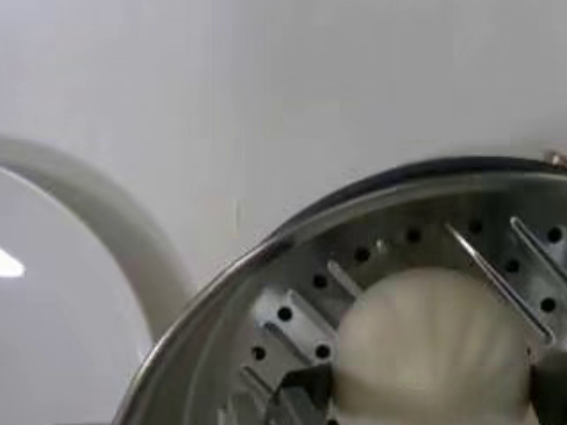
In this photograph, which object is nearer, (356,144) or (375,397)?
(375,397)

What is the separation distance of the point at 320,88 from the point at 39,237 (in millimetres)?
220

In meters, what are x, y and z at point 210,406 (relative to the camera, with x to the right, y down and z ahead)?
(-0.033, 0.092, 0.284)

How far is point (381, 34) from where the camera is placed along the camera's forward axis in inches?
15.27

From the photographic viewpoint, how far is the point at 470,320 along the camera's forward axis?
216 mm

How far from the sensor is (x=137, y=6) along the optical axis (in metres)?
0.419

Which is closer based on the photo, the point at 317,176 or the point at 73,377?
the point at 317,176

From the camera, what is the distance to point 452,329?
0.708ft

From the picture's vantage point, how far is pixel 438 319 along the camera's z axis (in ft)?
0.714

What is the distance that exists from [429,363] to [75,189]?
313 mm

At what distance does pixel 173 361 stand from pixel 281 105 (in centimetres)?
22.5

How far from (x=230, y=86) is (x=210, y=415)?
0.222 m

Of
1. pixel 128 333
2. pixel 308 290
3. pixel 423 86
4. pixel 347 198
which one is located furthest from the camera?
pixel 128 333

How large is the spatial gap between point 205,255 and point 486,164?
0.908 ft

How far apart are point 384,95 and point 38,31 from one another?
9.31 inches

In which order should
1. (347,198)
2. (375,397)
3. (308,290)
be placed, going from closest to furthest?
(347,198) < (375,397) < (308,290)

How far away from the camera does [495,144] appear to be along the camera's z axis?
0.379 meters

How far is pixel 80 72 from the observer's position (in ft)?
1.420

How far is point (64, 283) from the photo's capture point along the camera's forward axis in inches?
17.54

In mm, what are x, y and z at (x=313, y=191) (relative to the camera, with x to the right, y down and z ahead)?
(23, -15, 409)

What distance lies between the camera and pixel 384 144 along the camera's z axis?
0.395 metres

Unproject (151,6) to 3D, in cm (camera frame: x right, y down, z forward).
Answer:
(-8.4, -13.6, 41.7)
